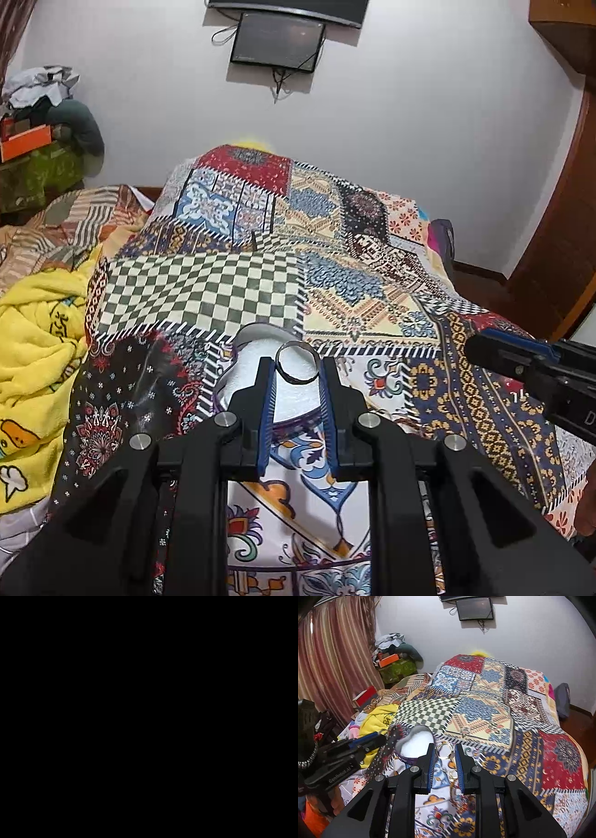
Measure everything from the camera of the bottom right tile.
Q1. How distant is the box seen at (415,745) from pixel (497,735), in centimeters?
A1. about 19.8 centimeters

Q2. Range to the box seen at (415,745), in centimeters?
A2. about 26.8 centimeters

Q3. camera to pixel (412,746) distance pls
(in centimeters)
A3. about 26.5 centimeters

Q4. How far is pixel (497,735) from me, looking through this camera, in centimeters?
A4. about 25.0 centimeters

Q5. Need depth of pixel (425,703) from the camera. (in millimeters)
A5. about 389 millimeters

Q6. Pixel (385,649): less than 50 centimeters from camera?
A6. nope

